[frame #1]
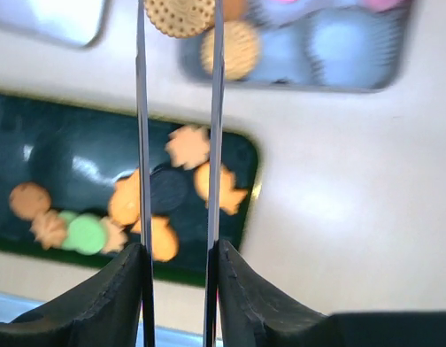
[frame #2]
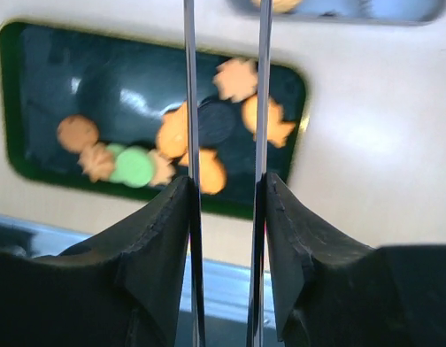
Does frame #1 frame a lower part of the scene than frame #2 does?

no

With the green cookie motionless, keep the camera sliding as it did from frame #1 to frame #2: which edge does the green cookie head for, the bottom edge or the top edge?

the top edge

